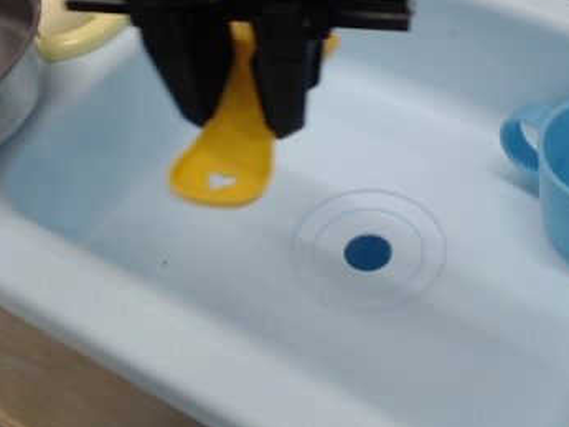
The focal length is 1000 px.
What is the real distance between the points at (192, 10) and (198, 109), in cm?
3.5
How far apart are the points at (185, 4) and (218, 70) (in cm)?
3.6
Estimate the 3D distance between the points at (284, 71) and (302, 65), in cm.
0.6
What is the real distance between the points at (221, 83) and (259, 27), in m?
0.049
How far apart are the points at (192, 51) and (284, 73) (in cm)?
2.8
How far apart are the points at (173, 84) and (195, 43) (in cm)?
1.4
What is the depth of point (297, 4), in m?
0.265
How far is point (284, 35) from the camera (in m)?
0.271
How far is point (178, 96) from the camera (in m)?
0.297
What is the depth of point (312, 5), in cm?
27.2
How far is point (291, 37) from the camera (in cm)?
27.1
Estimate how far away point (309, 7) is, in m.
0.269
